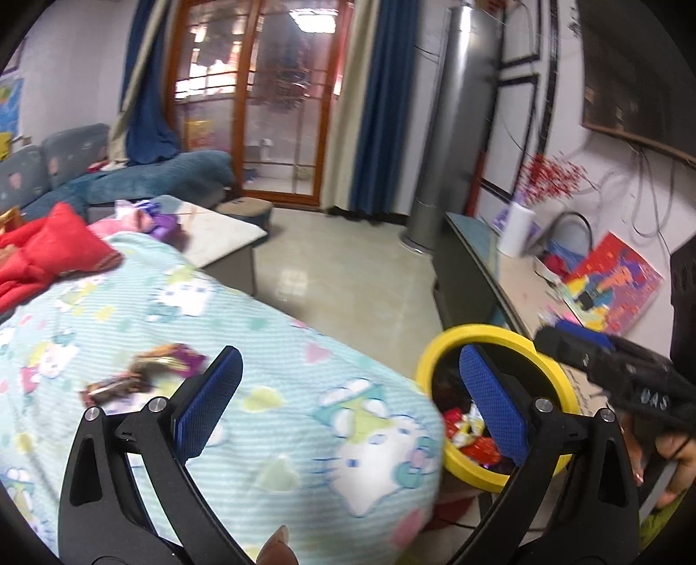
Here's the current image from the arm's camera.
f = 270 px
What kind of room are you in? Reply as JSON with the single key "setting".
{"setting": "living room"}
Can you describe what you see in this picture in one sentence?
A gripper is held over a table draped with a light blue cartoon-print cloth, with crumpled wrappers on it, a yellow-rimmed bin beside it, and a living room with a sofa, blue curtains and a glass door behind.
Guess how far the light blue cartoon-print blanket at (270, 348) is from the lens. [centimeters] Just the number.
24.6
Does the camera see the point at (262, 468) at a greater distance than the yellow-rimmed bin at (435, 361)? Write 1 for yes and 0 for no.
0
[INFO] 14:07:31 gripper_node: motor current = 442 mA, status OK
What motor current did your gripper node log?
442 mA
The yellow-rimmed bin at (435, 361) and the point at (319, 78): distance in centimeters? Just the number.
228.3
